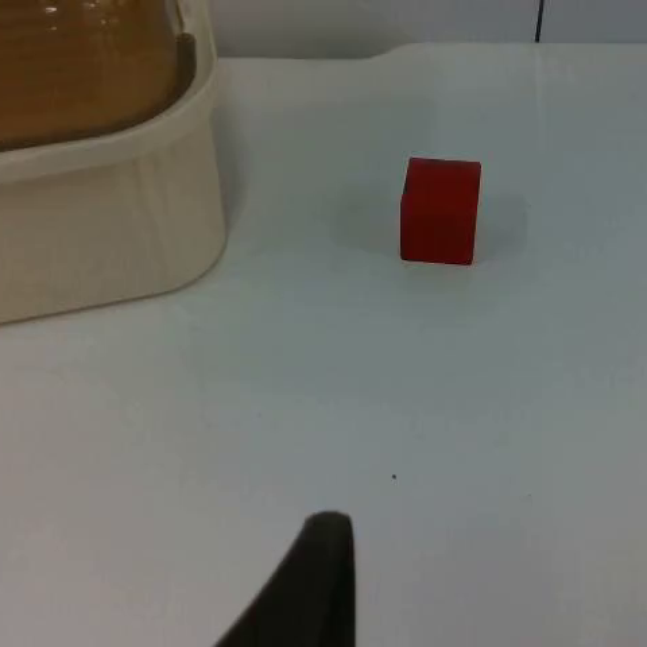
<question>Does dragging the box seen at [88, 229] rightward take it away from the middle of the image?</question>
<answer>no</answer>
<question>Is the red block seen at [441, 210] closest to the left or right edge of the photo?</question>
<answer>right</answer>
